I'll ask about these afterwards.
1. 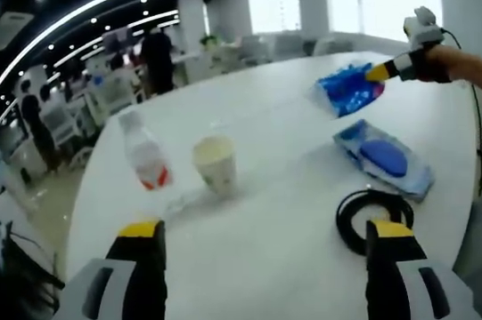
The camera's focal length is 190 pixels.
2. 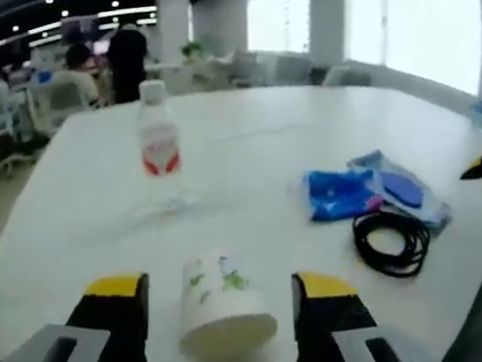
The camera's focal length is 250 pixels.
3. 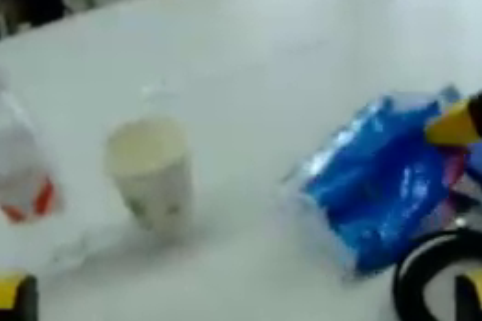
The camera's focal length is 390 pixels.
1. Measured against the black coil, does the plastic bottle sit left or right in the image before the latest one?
left
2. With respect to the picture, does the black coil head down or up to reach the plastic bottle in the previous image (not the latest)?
up
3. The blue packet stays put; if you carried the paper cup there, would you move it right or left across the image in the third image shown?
right
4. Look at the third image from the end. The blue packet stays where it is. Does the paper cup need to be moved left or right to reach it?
right
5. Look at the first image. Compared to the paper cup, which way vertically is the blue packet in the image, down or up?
up
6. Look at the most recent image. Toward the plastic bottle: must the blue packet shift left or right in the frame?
left
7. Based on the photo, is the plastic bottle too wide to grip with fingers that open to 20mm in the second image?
yes
